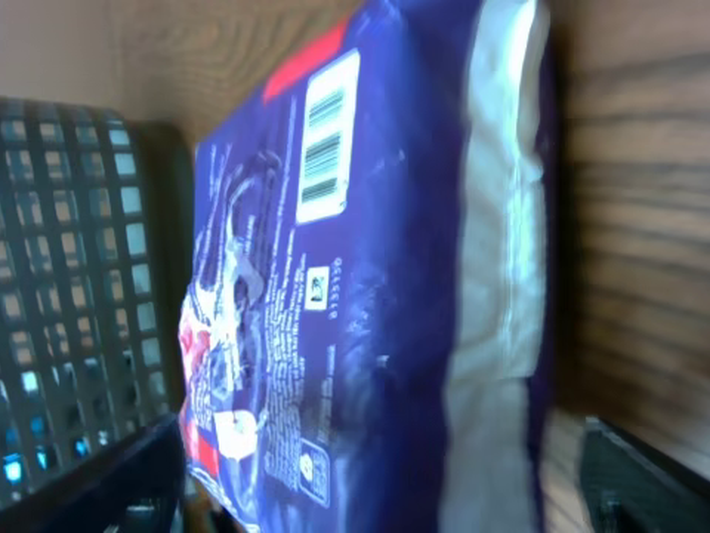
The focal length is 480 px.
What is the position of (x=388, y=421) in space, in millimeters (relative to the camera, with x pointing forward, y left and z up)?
(89, -6, -29)

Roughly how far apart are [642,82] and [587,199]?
0.03m

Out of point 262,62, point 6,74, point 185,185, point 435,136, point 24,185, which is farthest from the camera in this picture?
point 6,74

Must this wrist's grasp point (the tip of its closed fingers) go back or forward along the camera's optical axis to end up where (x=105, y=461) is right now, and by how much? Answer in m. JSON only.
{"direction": "back", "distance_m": 0.020}

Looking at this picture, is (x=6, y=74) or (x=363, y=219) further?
(x=6, y=74)

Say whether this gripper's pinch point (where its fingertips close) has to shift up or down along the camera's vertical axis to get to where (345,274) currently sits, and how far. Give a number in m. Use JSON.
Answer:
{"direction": "up", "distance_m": 0.033}

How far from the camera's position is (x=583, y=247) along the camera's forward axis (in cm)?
11.8

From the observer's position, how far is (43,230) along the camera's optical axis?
1.210ft

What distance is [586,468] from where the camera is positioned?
0.09 m

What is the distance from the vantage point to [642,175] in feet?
0.34

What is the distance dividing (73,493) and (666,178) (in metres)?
0.12

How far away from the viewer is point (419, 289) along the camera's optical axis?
90 mm

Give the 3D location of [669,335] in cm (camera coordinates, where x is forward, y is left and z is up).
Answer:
(10.3, -7.0, -1.5)

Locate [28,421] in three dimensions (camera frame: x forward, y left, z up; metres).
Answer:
(0.399, 0.263, -0.125)

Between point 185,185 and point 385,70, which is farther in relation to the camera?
point 185,185

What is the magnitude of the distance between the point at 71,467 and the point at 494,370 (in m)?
0.46

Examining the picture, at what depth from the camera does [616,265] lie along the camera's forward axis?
111 millimetres

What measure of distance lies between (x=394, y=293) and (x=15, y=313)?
1.266 ft

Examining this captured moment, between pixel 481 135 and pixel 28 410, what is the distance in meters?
0.44

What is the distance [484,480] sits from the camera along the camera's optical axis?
0.317 feet

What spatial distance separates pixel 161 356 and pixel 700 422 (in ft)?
1.44

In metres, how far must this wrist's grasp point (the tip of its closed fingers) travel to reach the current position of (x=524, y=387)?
0.03

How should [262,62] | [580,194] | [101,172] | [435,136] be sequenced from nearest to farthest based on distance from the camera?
1. [435,136]
2. [580,194]
3. [262,62]
4. [101,172]

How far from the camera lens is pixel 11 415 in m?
0.39

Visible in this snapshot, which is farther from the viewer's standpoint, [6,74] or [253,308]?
[6,74]

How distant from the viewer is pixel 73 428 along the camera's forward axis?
422mm

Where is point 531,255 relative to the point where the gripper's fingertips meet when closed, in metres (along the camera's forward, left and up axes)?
(0.002, -0.032, 0.037)
